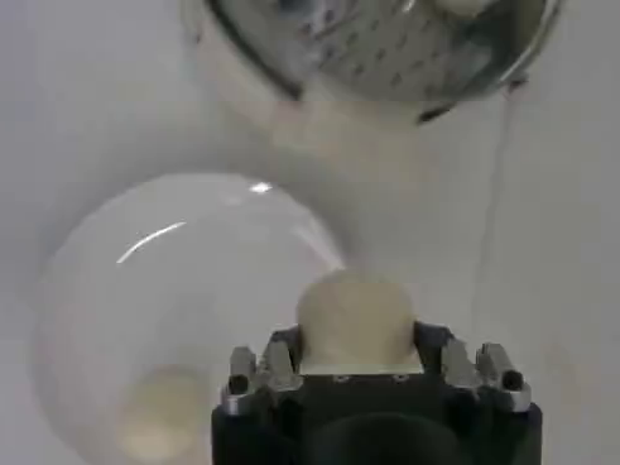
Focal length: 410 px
Tell me how far into the scene pixel 356,244 sits, measured from the camera. Use centimeters. Use a full sentence.
The camera's distance to pixel 356,244 comes out to 48.8 centimetres.
Tell me the distance from the viewpoint to pixel 591,439. Use centimeters. Use a full sentence.
The range from the camera to pixel 591,439 is 37.0 centimetres.
Looking at this photo, what's the depth of pixel 484,239? Use centimeters. Use a full sentence.
The image puts pixel 484,239 at a depth of 54.8 centimetres.
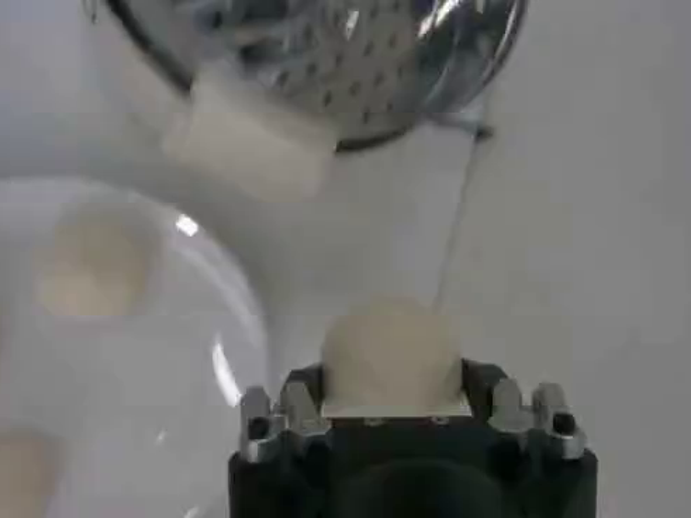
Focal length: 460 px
Tell me how far into the scene pixel 120,387 sits, measured from the camera. Use centimeters. Use a full sentence.
The camera's distance to pixel 120,387 comes out to 39.4 centimetres.
Tell me the distance from the viewpoint to pixel 421,85. Use centimeters. Use a full sentence.
The range from the camera to pixel 421,85 is 34.1 centimetres.
Looking at this photo, what's the depth of pixel 99,230? Use centimeters. Use a full sentence.
The image puts pixel 99,230 at a depth of 38.0 centimetres.
